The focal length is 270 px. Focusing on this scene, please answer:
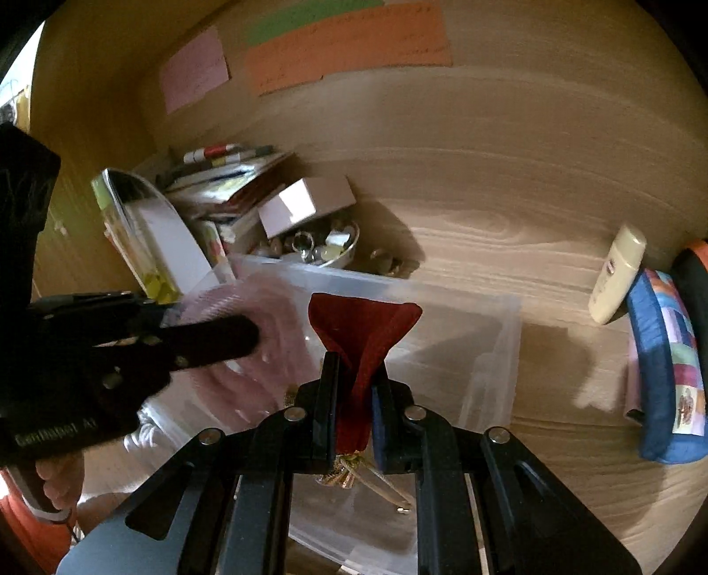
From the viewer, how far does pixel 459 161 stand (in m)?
0.208

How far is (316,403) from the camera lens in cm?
8.4

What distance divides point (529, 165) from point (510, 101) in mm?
59

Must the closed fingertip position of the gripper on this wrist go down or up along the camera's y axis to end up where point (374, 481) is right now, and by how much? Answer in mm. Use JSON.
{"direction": "down", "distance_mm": 88}

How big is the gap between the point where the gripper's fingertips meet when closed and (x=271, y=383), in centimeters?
4.9

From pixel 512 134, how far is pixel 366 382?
22.1 cm

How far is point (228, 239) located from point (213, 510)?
0.816 ft

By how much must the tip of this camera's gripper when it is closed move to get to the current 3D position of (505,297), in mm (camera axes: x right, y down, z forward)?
(93, -35, 17)

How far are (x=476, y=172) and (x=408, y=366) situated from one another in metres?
0.179

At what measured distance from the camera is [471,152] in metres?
0.198

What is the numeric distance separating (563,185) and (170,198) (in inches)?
15.59

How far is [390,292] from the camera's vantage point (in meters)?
0.183

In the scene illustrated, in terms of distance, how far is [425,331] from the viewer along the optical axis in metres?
0.199

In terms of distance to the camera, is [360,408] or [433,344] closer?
[360,408]

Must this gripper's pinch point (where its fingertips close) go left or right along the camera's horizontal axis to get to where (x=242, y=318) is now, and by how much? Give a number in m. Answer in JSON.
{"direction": "left", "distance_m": 0.048}

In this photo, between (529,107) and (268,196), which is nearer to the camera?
(529,107)

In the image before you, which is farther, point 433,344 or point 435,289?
point 433,344

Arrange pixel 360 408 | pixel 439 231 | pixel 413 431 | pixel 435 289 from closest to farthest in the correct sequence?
pixel 413 431 → pixel 360 408 → pixel 435 289 → pixel 439 231

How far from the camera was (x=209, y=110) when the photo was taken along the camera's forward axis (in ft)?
0.859

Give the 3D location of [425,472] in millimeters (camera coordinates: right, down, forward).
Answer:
(19, 44, 55)

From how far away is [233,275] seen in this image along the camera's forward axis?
25.9cm

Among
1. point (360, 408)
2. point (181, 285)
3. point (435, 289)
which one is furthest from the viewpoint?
point (181, 285)

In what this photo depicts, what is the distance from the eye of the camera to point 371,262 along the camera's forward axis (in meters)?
0.281

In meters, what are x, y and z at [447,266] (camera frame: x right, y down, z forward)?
(0.107, -0.030, 0.287)

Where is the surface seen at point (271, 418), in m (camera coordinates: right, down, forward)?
(-0.024, 0.038, 0.075)

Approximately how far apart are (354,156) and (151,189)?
0.205 metres

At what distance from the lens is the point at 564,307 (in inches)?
8.47
